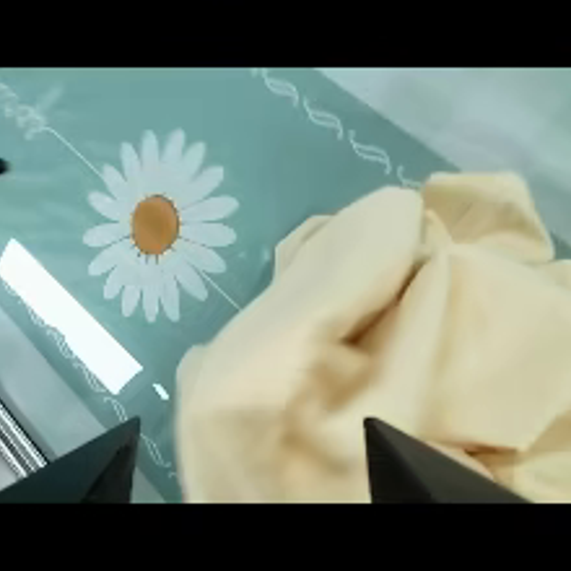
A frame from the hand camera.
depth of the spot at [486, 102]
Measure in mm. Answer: approximately 327mm
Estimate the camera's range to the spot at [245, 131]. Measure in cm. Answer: approximately 37.7cm
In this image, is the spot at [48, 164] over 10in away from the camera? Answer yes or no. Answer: yes
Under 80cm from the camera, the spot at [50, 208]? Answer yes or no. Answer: yes
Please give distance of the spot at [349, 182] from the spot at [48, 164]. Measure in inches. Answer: approximately 9.5in
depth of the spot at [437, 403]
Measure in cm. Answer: approximately 29.3cm
